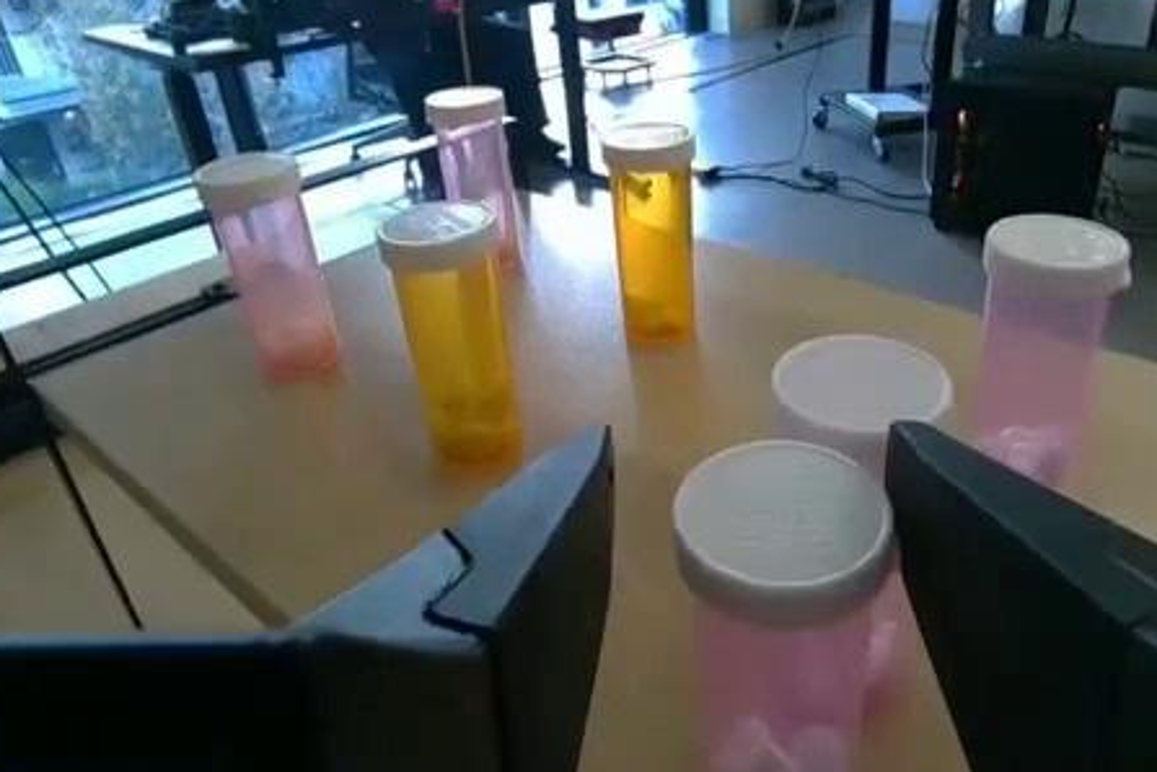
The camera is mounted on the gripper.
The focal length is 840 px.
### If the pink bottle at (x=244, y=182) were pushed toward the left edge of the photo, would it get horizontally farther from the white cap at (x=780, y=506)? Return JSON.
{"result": "yes"}

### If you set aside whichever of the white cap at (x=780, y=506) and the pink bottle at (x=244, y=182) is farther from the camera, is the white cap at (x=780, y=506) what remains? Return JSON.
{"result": "yes"}

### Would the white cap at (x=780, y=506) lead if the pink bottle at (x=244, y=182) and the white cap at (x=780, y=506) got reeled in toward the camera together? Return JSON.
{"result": "yes"}

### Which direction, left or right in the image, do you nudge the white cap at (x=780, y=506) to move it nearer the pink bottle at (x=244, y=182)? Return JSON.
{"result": "left"}

